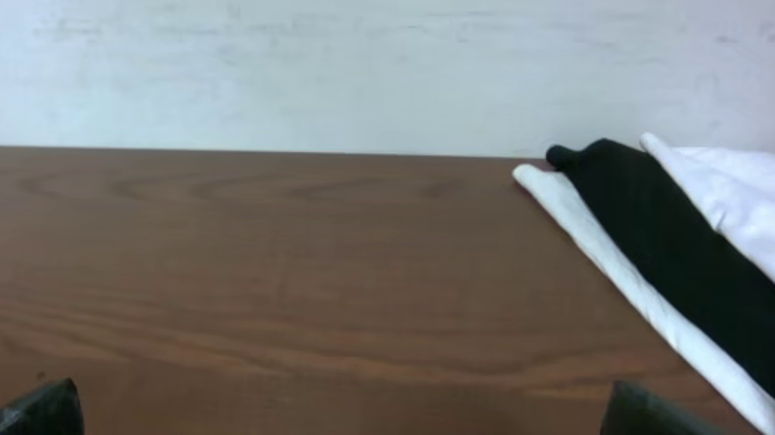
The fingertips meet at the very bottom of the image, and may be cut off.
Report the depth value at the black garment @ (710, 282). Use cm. 36.5cm
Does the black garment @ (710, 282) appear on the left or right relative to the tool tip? right
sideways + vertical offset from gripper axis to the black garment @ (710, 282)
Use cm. 25.5cm right / 11.4cm down
